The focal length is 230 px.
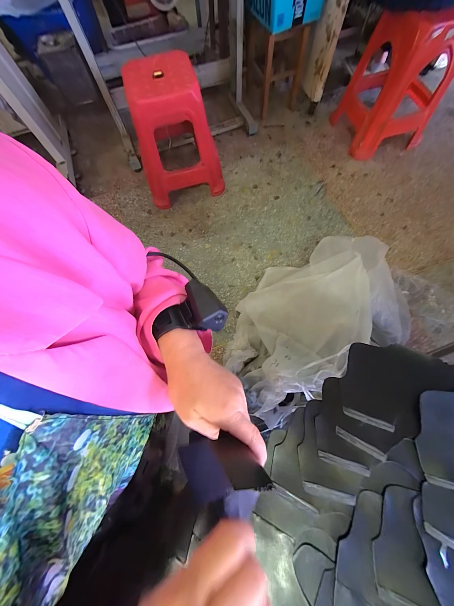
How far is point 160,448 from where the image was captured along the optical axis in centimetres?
33.5

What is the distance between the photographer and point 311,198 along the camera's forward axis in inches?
50.35

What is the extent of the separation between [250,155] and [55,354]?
160.5 cm

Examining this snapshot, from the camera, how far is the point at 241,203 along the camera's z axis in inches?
51.29

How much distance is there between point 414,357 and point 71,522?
36.3 cm

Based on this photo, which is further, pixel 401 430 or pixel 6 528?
pixel 401 430

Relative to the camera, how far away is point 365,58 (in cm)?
112.3

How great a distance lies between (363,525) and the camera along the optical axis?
0.220 meters

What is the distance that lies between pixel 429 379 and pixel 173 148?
165.7 cm

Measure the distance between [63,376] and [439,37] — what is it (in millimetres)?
1706

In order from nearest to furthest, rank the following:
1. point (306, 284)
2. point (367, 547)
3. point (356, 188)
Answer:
point (367, 547), point (306, 284), point (356, 188)

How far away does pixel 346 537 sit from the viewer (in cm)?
21.8

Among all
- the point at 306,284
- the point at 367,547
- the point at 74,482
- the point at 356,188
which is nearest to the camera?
the point at 74,482

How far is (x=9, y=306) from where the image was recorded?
130 mm

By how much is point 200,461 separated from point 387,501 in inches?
7.58

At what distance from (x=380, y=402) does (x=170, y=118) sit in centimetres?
120.4

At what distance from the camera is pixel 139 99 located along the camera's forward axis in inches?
36.35

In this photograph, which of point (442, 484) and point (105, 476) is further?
point (442, 484)

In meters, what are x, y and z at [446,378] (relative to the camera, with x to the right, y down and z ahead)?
(0.245, 0.084, 0.256)

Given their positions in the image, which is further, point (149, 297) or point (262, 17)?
point (262, 17)

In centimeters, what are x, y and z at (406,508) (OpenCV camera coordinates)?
(17.6, 20.1, 22.4)

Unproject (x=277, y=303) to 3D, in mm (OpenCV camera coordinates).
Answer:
(196, 1, 886)

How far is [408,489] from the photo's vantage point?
0.229 m
